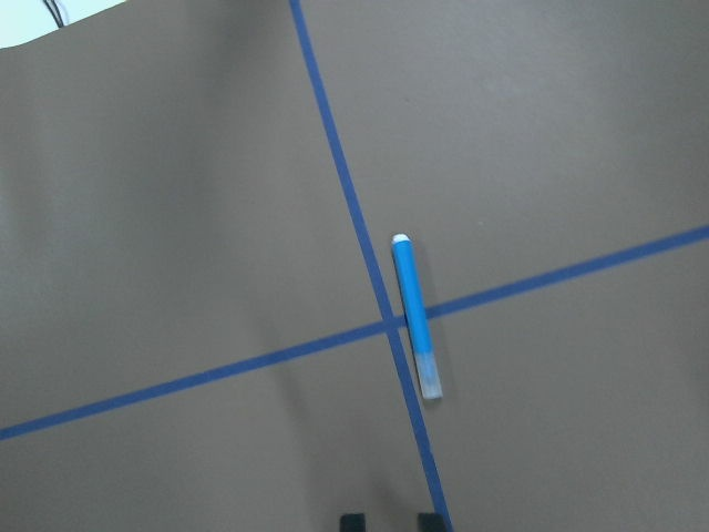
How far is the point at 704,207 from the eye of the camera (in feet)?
1.32

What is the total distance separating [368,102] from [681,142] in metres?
0.26

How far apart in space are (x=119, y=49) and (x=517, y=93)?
0.40 meters

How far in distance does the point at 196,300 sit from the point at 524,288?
0.936 feet

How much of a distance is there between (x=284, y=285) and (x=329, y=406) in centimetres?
11.1

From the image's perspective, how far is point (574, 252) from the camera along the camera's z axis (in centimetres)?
41.3

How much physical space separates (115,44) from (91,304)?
0.27 metres

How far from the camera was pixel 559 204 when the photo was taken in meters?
0.42

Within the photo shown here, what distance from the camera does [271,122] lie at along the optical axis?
48.5 cm

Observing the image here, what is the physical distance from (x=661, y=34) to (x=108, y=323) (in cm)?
55.1

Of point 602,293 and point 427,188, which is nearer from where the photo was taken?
point 602,293

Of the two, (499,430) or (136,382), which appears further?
(136,382)

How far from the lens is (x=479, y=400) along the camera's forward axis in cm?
40.6

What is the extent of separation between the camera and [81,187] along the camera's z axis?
0.51 m

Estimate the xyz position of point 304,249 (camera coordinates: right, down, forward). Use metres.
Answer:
(-0.045, -0.016, 0.456)

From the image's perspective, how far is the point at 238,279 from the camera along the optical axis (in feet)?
1.52

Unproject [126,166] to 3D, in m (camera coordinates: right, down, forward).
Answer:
(-0.224, -0.100, 0.506)

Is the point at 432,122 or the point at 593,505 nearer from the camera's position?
the point at 593,505

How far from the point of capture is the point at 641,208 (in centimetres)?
41.0

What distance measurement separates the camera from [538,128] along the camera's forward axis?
437 millimetres

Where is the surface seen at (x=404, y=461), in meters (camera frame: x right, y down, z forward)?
(0.040, 0.153, 0.408)
